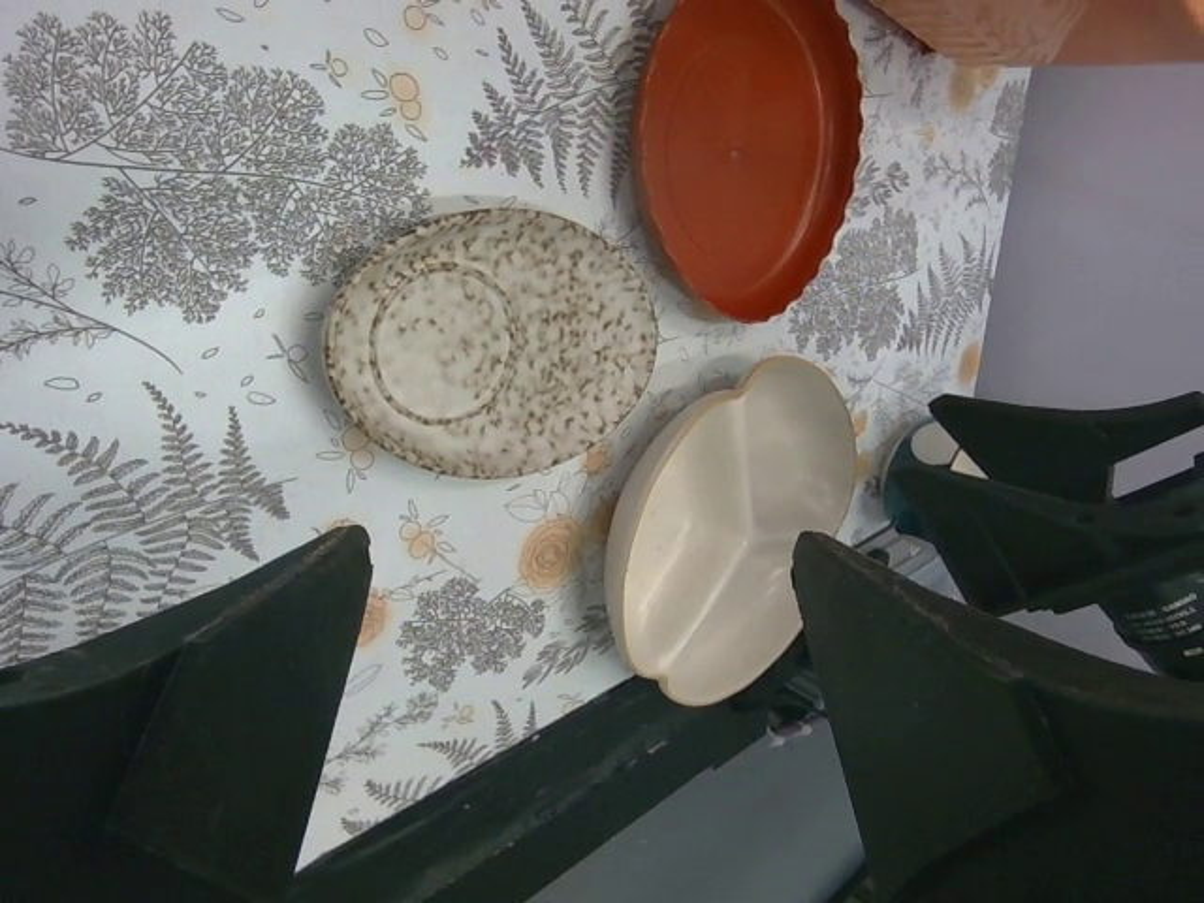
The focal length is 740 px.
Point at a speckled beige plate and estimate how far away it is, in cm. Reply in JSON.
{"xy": [491, 339], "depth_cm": 31.6}
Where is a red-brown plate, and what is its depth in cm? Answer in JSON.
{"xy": [745, 140], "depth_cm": 38.7}
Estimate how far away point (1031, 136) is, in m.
0.619
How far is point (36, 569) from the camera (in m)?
0.235
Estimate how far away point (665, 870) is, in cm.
55.3
